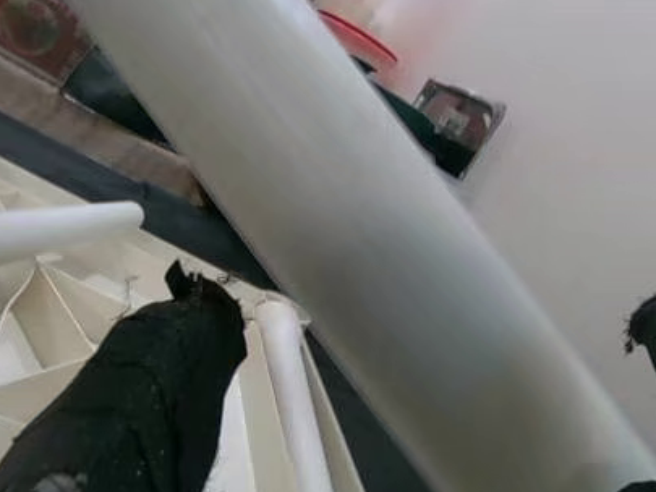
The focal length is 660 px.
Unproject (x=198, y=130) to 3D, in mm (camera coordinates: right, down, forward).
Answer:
(-21, -19, 111)

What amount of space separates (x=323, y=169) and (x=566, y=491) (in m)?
0.064

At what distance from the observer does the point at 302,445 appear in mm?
453

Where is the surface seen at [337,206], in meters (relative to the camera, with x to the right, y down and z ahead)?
(0.002, -0.006, 0.105)

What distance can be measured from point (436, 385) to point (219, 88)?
0.059 metres

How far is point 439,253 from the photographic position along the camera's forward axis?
0.347 feet

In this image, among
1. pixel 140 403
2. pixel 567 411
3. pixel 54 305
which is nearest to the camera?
pixel 140 403

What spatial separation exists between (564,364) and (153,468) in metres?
0.067

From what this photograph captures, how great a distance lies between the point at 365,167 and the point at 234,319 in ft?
0.103

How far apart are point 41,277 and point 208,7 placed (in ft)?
1.251

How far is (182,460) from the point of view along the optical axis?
80mm

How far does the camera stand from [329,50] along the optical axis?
112mm

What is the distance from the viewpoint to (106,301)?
47.1 centimetres

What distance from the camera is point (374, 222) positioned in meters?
0.105

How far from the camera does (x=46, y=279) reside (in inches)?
17.63

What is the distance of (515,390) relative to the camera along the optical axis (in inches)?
4.07

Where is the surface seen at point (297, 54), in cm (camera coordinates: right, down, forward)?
(-0.5, -3.1, 10.8)

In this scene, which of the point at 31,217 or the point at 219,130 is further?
the point at 31,217

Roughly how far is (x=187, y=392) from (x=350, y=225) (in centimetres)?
3.7

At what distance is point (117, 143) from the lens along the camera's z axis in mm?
1202

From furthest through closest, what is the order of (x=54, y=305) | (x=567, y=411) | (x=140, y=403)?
1. (x=54, y=305)
2. (x=567, y=411)
3. (x=140, y=403)

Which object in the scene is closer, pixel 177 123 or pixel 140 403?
pixel 140 403

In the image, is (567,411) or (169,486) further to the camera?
(567,411)
